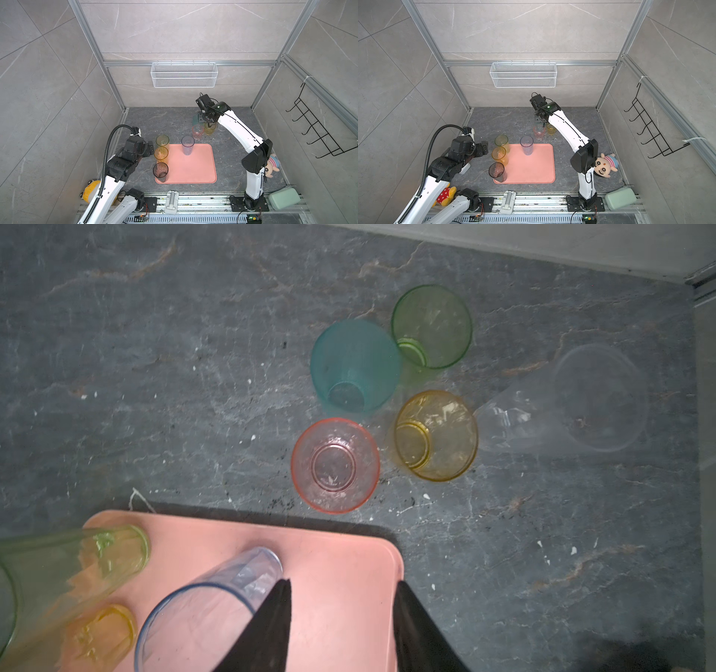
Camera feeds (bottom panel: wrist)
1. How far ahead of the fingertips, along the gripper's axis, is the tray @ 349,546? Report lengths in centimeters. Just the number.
16.6
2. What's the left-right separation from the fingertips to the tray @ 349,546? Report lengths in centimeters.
1.2 to the right
